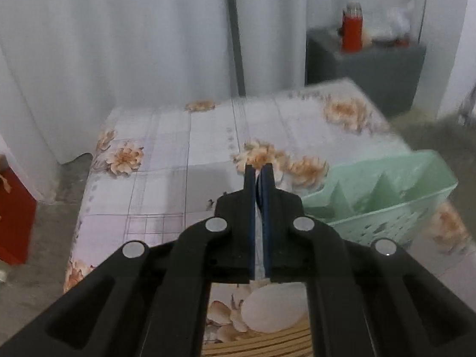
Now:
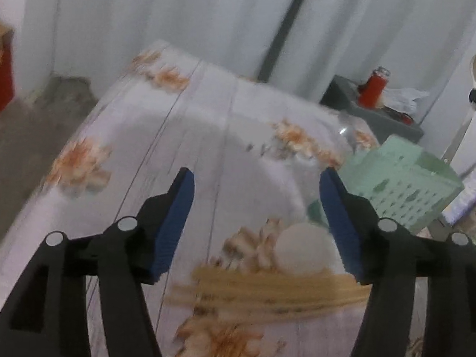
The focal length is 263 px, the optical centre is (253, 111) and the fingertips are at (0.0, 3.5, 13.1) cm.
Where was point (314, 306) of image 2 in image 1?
out of view
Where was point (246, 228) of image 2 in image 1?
[216, 301]
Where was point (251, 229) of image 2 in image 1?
[221, 300]
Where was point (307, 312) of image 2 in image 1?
out of view
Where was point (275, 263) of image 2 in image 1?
[249, 327]
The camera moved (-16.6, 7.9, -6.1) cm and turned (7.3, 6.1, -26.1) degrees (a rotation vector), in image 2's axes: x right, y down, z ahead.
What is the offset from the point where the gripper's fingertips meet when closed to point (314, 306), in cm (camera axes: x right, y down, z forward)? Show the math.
Same point in image 1: out of view, so can't triangulate
Depth ≈ 21.7 cm
Right of the camera ≈ 6.4 cm
Down from the camera ≈ 20.7 cm
Offset = (right, down, depth) - fingertips = (6.4, 20.7, 21.7) - (0.0, 3.5, 13.1) = (6.4, 17.2, 8.6) cm
Between the fingers? no
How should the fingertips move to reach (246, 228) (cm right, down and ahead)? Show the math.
Same point in image 1: (216, 301)
Lens distortion: too large to triangulate
Depth ≈ 28.2 cm
Right of the camera ≈ -0.9 cm
Down from the camera ≈ 13.5 cm
Offset = (right, down, depth) - fingertips = (-0.9, 13.5, 28.2) - (0.0, 3.5, 13.1) = (-0.9, 10.0, 15.1) cm
Between the fingers? no
